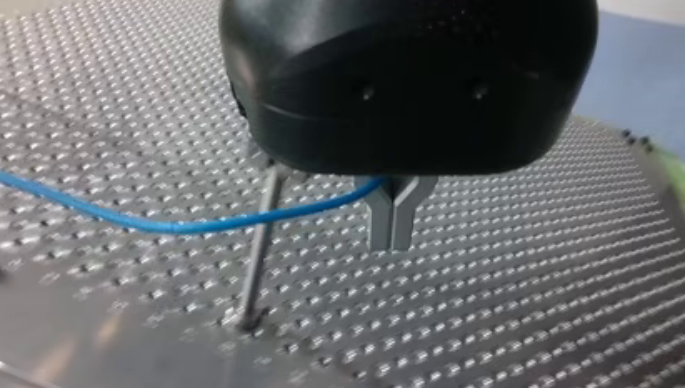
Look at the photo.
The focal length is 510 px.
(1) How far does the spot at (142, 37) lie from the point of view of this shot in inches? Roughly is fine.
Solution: Roughly 22 inches.
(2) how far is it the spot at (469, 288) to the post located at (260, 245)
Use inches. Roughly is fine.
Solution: The distance is about 7 inches.
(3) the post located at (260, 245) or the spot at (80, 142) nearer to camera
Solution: Should be the post located at (260, 245).
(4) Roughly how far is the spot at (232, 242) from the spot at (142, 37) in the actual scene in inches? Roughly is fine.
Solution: 13 inches or so.
